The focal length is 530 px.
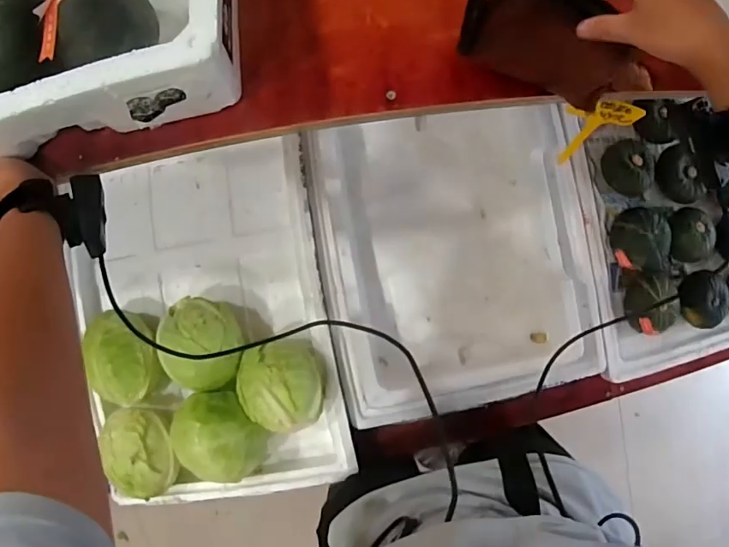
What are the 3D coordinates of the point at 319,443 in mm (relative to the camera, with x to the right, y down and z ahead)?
(-82, 281, 846)

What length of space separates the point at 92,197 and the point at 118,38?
0.140 meters

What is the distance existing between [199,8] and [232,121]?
12.2 cm

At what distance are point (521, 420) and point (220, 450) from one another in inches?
20.48

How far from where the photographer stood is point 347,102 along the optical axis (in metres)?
0.440

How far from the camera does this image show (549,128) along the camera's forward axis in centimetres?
83.4

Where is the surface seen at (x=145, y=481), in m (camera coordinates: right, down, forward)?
(-0.345, 0.310, 0.711)

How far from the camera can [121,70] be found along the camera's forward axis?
0.325 meters

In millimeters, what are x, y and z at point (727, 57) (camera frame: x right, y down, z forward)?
(235, -147, 268)

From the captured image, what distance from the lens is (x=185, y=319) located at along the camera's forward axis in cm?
73.3

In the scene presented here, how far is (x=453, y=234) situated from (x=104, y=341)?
1.905ft

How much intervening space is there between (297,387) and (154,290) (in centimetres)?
31.7

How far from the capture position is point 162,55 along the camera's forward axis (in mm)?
326

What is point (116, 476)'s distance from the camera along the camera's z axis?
710mm

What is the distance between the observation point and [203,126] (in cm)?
43.4

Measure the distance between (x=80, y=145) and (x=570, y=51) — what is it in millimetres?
441

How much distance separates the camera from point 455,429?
896 millimetres

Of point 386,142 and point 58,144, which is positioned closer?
point 58,144

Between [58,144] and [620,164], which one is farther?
[620,164]

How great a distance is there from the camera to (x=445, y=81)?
444 millimetres
